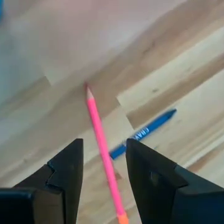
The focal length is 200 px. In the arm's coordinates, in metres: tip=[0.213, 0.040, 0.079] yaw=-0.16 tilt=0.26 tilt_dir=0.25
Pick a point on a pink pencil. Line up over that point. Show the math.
Pink pencil: at (99, 140)
Spot straight below the gripper: (77, 111)
Offset right in the picture ~ 0.023 m
Offset up in the picture ~ -0.033 m
Picture right, in the arm's axes = (cos(yaw), sin(yaw)) = (cos(-0.16), sin(-0.16)) = (0.987, -0.159)
Picture up, in the arm's axes = (-sin(yaw), cos(yaw)) = (0.159, 0.987)
Move = offset right * picture right + offset up * picture up = 0.023 * (0.987, -0.159) + (-0.033) * (0.159, 0.987) = (0.017, -0.036) m
Target = tip + move = (0.213, 0.040) + (0.017, -0.036) = (0.230, 0.004) m
Distance to move = sqrt(0.017**2 + (-0.036)**2) = 0.040 m
Lined up already (within 0.02 m)? 0.040 >= 0.02, so no
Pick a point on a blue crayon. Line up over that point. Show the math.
Blue crayon: at (147, 129)
Spot straight below the gripper: (77, 111)
Offset right in the picture ~ 0.078 m
Offset up in the picture ~ -0.026 m
Picture right, in the arm's axes = (cos(yaw), sin(yaw)) = (cos(-0.16), sin(-0.16)) = (0.987, -0.159)
Picture up, in the arm's axes = (-sin(yaw), cos(yaw)) = (0.159, 0.987)
Move = offset right * picture right + offset up * picture up = 0.078 * (0.987, -0.159) + (-0.026) * (0.159, 0.987) = (0.073, -0.038) m
Target = tip + move = (0.213, 0.040) + (0.073, -0.038) = (0.286, 0.002) m
Distance to move = sqrt(0.073**2 + (-0.038)**2) = 0.082 m
Lined up already (within 0.02 m)? 0.082 >= 0.02, so no
